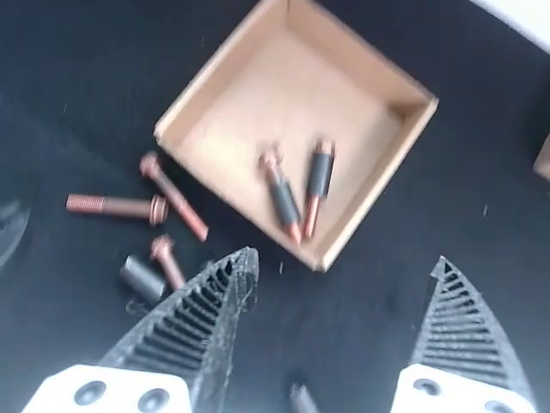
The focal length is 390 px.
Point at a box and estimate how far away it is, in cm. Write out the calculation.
Pixel: (219, 82)
Endpoints: (213, 55), (382, 190)
Apparent size = √((382 - 213)² + (190 - 55)²) = 216 px
Real size ≈ 15.7 cm
Distance from the camera = focal length · real size / apparent size = 390 · 15.7 / 216 = 28.3 cm
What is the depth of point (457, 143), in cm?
34.0
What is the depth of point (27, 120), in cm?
32.4
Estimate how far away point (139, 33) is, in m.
0.33
